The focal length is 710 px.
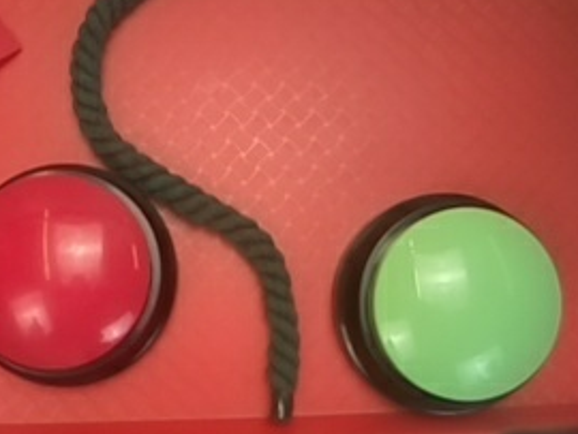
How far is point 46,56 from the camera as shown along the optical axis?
29.0 centimetres

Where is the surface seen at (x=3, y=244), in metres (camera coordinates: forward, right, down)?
(0.249, -0.103, 0.009)

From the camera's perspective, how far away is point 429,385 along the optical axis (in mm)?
260

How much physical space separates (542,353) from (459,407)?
1.44 inches

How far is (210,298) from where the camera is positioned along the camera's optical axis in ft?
0.930

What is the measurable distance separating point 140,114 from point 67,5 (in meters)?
0.056

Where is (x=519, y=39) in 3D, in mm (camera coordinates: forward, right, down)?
(318, 99, -76)

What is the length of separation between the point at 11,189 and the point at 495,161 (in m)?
0.197

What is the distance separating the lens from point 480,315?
0.262 metres

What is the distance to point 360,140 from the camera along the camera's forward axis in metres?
0.302

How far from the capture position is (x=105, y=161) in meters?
0.286

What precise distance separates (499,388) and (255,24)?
0.175 meters

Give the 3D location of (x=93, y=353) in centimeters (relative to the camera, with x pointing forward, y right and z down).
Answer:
(25.3, -7.2, 5.0)

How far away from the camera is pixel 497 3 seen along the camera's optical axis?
1.048 feet

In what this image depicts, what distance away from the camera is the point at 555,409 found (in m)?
0.294

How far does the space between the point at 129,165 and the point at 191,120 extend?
0.032 meters

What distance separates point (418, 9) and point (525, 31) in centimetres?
4.8

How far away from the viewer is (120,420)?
271 mm
